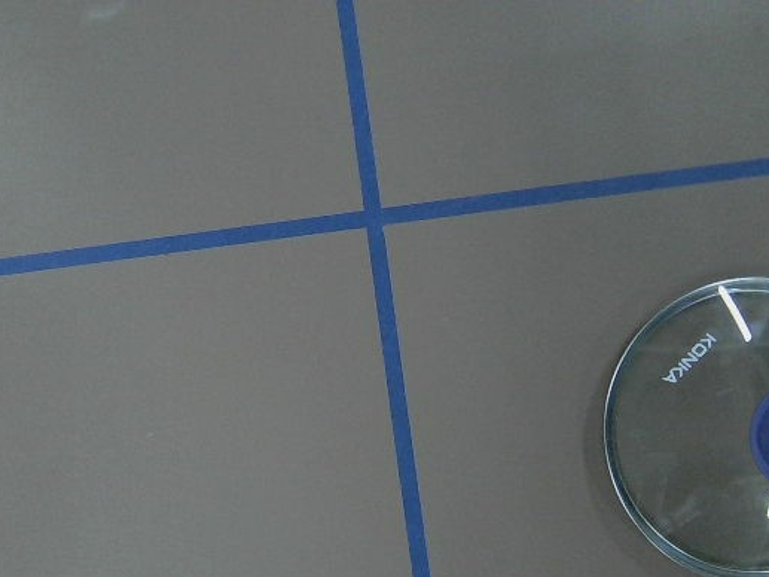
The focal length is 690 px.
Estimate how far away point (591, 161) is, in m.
0.409
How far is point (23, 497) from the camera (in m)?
0.412
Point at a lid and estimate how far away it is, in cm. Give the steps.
Position in the image: (707, 448)
Edges: (695, 289), (695, 571)
Size in pixels = 571 − 289 = 282 px
Actual size ≈ 16.2 cm
Distance from the camera = focal length × actual size ÷ size in pixels = 690 × 16.2 ÷ 282 = 39.6 cm
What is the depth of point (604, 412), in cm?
39.4
